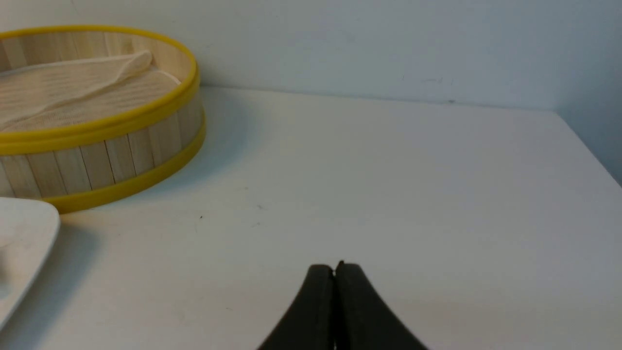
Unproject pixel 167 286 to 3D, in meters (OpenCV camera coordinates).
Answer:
(-0.103, 0.070, 0.299)

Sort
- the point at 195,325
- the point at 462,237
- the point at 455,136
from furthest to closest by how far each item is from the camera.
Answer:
the point at 455,136, the point at 462,237, the point at 195,325

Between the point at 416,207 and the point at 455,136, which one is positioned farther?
the point at 455,136

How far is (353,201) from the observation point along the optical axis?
378mm

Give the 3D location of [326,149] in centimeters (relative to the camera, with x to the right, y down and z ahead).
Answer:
(0.7, -3.4, 44.8)

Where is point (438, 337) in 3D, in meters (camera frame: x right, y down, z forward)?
(0.072, 0.094, 0.270)

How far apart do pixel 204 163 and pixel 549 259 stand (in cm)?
30.5

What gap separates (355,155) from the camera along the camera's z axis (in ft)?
1.437

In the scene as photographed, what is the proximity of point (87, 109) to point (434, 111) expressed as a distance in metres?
0.374

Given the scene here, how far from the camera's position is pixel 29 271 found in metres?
0.287

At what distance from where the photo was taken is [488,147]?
45.6cm

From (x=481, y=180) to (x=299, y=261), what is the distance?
0.639 ft

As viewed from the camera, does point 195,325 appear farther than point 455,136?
No

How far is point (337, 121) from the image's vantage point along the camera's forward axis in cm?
49.7

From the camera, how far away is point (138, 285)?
29.9 centimetres

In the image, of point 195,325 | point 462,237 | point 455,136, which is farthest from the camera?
point 455,136

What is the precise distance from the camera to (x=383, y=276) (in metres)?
0.308

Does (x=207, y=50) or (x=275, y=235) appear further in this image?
(x=207, y=50)

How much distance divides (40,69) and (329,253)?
0.420 metres

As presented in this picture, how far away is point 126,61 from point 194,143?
0.572ft

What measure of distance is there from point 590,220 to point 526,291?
0.111 m

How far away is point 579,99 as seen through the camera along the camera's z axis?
1.709 feet

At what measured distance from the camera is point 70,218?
0.354 meters
